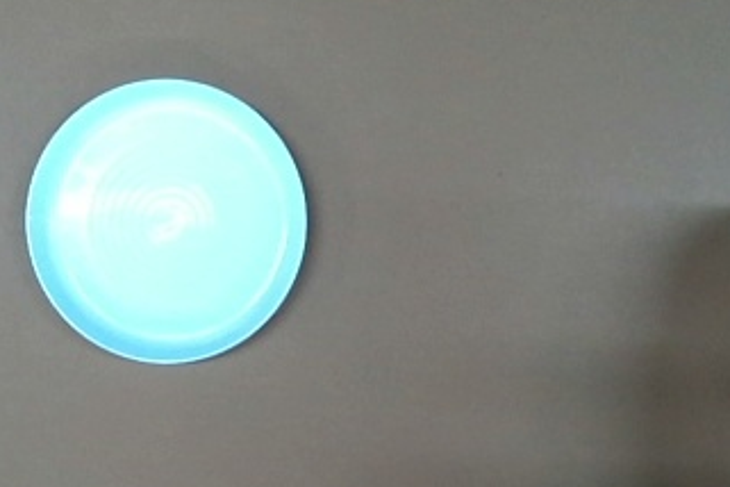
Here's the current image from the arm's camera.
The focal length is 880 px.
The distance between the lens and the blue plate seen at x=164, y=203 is 23.1 inches.
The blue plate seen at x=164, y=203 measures 7.3 inches across.
